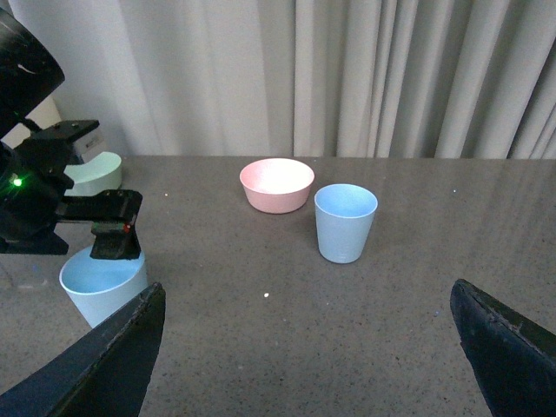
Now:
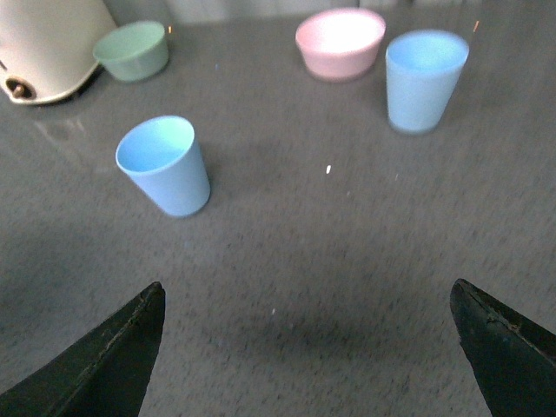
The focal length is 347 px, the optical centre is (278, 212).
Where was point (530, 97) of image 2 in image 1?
[429, 238]
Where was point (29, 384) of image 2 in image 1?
on the gripper
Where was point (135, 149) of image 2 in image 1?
[80, 270]
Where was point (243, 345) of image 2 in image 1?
out of view
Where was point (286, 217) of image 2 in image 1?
[224, 343]
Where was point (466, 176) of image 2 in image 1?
[385, 304]
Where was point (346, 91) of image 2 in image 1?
[282, 225]
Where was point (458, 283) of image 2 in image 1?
on the gripper
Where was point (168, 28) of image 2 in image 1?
[124, 158]
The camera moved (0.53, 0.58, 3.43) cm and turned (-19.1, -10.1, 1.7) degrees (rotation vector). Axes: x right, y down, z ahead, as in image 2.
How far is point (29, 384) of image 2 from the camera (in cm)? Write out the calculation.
In image 1: it moves with the camera, so can't triangulate
Depth ≈ 6.2 cm
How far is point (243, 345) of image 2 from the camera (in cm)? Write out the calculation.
In image 1: out of view, so can't triangulate
Depth ≈ 28.2 cm
